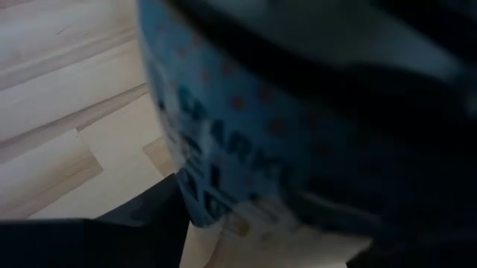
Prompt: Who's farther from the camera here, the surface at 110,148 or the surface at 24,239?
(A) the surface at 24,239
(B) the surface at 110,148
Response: (B)

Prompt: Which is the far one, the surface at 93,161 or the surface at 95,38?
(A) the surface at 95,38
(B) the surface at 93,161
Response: (A)

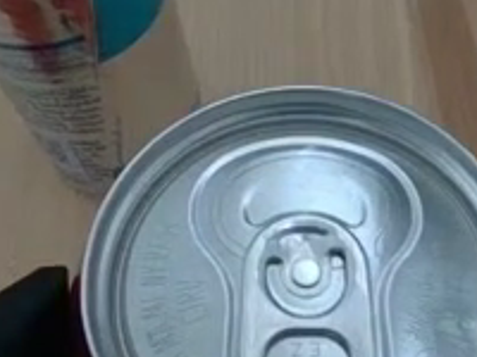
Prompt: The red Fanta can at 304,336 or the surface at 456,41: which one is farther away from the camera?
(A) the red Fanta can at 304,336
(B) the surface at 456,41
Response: (B)

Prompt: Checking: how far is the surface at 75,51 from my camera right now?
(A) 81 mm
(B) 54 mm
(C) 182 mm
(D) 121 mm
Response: (C)

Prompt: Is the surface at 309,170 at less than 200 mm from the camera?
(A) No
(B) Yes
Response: (B)

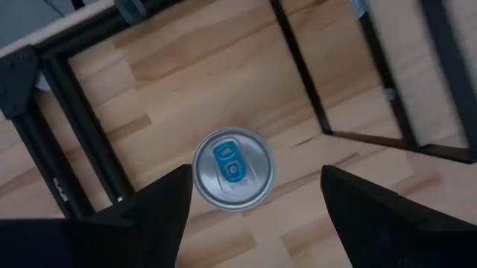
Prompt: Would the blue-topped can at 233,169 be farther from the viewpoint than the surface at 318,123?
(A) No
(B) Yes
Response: (A)

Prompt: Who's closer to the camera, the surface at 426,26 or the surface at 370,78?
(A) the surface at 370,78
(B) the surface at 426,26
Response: (B)

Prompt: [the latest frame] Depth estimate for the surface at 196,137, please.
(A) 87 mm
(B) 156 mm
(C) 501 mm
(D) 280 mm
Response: (D)

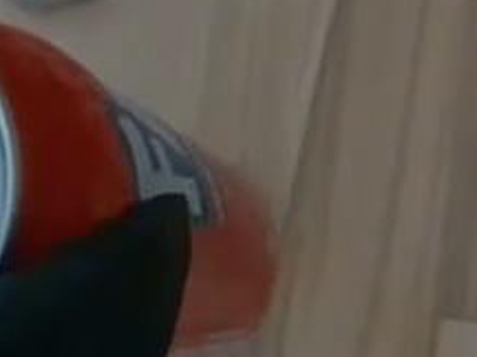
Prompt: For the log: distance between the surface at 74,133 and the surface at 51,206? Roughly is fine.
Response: 12 mm

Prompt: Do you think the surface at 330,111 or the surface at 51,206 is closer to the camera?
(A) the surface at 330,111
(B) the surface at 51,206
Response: (B)

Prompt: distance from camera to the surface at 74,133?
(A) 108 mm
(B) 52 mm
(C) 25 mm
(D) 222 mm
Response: (A)

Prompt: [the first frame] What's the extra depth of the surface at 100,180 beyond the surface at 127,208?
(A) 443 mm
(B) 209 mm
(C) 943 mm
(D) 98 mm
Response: (D)

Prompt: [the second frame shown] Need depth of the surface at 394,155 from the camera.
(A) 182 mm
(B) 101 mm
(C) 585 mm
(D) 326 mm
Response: (B)

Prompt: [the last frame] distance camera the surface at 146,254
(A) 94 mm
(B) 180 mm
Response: (A)

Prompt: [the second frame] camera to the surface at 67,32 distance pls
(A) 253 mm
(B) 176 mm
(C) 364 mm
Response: (B)

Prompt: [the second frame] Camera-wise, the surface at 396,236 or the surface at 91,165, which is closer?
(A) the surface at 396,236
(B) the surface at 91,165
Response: (A)

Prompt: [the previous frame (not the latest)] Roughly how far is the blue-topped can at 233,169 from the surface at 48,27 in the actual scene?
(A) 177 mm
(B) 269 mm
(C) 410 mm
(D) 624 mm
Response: (B)

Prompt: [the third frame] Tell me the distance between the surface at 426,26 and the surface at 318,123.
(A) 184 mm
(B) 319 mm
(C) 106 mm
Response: (A)

